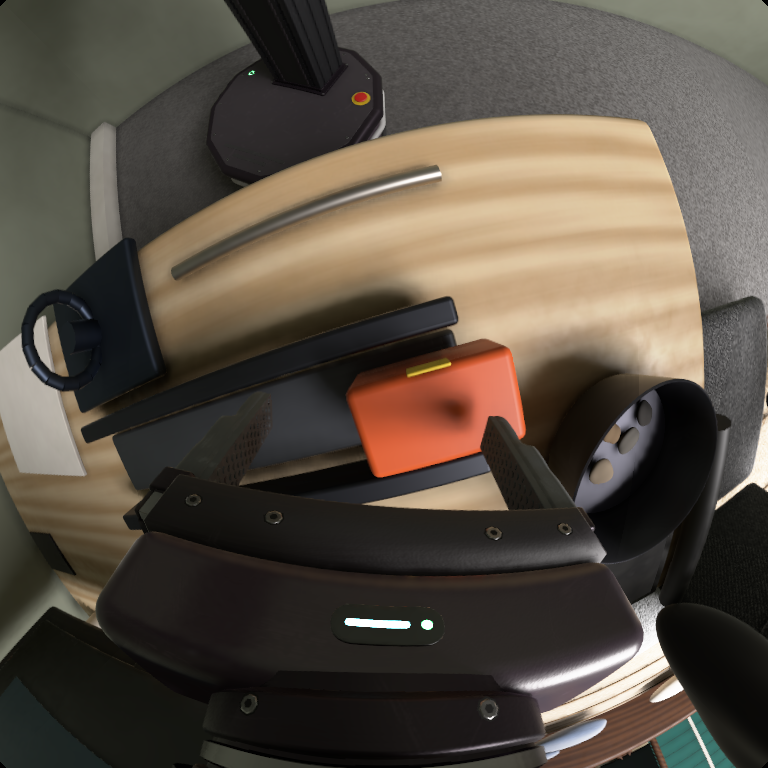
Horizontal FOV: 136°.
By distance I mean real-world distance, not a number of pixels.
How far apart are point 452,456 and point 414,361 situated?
0.065 m

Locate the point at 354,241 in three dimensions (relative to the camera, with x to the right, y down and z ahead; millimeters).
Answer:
(-25, -120, 255)

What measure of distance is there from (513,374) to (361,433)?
94mm

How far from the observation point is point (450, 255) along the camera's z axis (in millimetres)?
254

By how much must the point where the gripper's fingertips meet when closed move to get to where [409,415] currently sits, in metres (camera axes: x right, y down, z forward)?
(0.017, -0.002, 0.020)

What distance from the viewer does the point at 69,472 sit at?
1.093 ft

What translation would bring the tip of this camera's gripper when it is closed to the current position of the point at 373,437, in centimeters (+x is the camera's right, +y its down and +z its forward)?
(-0.4, 1.2, 2.4)

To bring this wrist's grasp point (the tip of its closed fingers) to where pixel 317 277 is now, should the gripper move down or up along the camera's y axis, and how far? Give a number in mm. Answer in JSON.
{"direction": "up", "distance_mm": 111}

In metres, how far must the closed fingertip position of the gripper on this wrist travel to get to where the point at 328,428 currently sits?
0.115

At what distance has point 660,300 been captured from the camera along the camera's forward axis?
247 millimetres

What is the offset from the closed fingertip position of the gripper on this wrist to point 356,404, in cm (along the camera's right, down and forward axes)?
(-1.3, -0.8, 2.0)

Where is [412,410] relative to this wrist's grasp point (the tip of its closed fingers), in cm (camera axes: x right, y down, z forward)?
(1.8, -0.5, 1.9)

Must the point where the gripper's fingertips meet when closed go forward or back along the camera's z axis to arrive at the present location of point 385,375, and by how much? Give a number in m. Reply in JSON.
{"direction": "forward", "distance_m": 0.028}

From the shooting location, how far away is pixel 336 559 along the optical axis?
0.188 ft

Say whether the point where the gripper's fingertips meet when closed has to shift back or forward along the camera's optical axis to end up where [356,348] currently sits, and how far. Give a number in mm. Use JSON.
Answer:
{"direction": "forward", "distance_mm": 48}

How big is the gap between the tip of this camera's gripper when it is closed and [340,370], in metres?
0.103

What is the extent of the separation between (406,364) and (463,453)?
0.066 m

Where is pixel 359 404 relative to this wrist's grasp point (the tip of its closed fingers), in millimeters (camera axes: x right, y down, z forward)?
(-11, -8, 20)

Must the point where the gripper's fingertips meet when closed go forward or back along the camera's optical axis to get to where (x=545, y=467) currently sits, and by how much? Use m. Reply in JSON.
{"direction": "back", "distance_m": 0.045}

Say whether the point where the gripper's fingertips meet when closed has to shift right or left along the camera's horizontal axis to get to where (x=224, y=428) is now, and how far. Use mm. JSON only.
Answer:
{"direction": "left", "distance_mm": 61}
